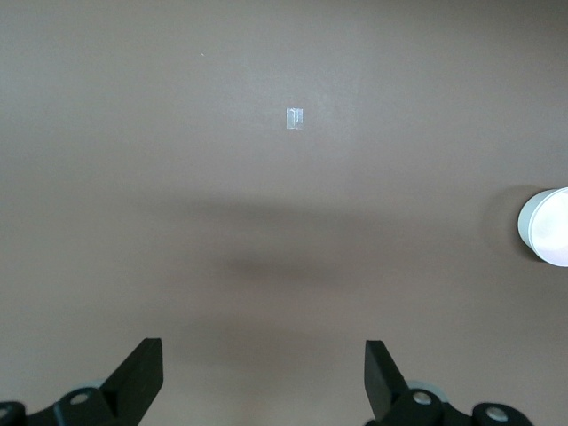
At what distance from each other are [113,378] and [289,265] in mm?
453

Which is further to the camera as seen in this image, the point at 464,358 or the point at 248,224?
the point at 464,358

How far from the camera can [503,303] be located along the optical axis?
0.574m

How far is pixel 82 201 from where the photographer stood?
0.545 meters

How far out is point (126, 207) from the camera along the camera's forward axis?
54.6 centimetres

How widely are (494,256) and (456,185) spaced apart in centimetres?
13.8

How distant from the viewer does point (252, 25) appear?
487 millimetres

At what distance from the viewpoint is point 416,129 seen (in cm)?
51.5

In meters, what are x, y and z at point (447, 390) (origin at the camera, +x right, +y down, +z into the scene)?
(0.287, 0.311, 0.608)

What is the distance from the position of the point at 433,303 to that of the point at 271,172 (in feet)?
1.138

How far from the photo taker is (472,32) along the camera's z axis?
19.13 inches

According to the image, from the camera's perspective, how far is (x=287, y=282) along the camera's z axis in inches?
22.43

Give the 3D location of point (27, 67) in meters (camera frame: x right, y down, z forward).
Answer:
(-0.382, -0.221, 0.502)

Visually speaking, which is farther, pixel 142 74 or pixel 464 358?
pixel 464 358

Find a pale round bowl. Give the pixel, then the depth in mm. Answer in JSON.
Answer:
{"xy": [546, 228], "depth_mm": 514}

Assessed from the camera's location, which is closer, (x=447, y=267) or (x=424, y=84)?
(x=424, y=84)

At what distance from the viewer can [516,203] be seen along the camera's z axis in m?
0.539

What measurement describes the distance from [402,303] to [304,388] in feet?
0.762
